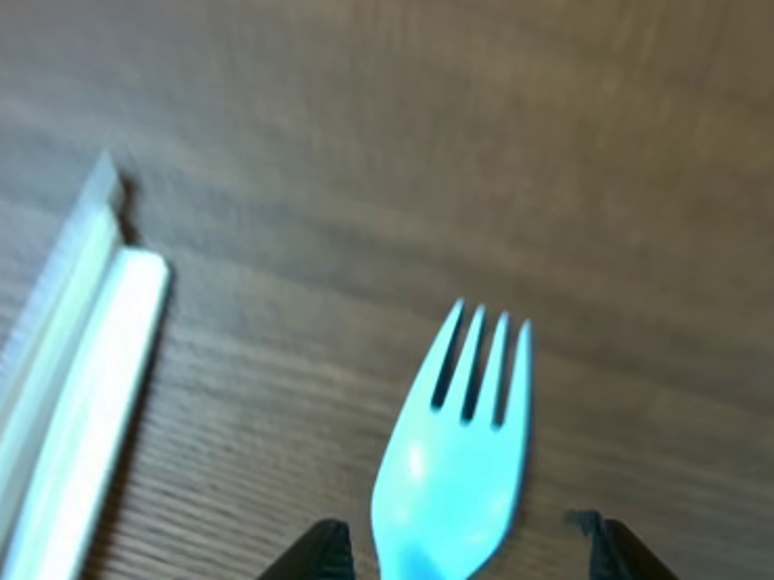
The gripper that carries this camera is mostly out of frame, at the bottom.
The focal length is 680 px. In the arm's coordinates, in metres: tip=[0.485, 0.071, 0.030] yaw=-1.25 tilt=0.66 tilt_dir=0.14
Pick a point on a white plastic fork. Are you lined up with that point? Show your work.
White plastic fork: pixel (448, 476)
Spot straight below the gripper: (443, 521)
Offset right in the picture ≈ 0.001 m
Offset up in the picture ≈ 0.009 m
Picture right, in the arm's axes = (cos(yaw), sin(yaw)) = (cos(-1.25), sin(-1.25)) = (0.315, -0.949)
Picture up, in the arm's axes = (-sin(yaw), cos(yaw)) = (0.949, 0.315)
Move = offset right × picture right + offset up × picture up = 0.001 × (0.315, -0.949) + 0.009 × (0.949, 0.315) = (0.009, 0.002) m
Target = tip + move = (0.485, 0.071) + (0.009, 0.002) = (0.494, 0.073) m
Length of the move = √(0.009² + 0.002²) = 0.009 m
Lined up (within 0.02 m)? 0.009 < 0.02, so yes
